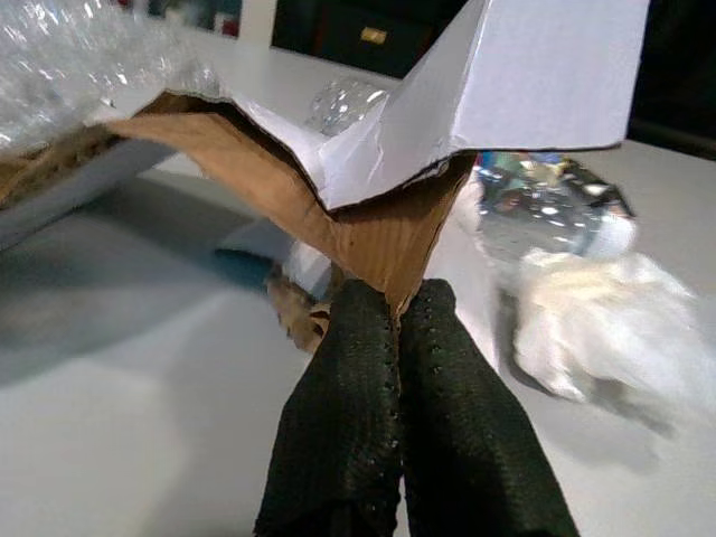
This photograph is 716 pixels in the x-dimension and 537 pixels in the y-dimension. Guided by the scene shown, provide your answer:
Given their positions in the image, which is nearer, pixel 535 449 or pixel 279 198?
pixel 535 449

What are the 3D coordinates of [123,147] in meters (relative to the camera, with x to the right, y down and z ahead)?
(-0.071, -0.036, 0.138)

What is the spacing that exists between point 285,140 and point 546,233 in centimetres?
14.6

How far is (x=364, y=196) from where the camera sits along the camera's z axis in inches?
4.75

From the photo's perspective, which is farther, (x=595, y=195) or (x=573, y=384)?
(x=595, y=195)

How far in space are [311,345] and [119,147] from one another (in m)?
0.085

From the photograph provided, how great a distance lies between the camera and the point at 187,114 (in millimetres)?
133

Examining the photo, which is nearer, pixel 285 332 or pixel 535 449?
pixel 535 449

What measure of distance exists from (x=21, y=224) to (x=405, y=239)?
132 mm

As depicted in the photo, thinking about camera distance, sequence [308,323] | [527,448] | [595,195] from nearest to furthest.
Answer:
1. [527,448]
2. [308,323]
3. [595,195]

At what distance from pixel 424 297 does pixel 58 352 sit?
0.363 feet

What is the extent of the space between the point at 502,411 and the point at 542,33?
0.211 ft

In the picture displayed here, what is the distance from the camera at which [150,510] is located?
0.099 meters

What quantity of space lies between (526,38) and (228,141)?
0.288 ft

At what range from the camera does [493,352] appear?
170 millimetres

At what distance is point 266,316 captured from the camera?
162 millimetres

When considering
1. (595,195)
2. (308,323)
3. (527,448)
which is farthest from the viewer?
(595,195)

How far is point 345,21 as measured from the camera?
94.2 cm

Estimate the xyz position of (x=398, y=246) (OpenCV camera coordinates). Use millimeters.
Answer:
(9, -4, 102)

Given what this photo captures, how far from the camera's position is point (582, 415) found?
15.7 centimetres

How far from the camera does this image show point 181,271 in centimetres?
17.1

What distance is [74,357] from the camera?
0.129m

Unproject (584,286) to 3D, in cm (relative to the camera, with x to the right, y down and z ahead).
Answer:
(8.4, 0.9, 16.6)
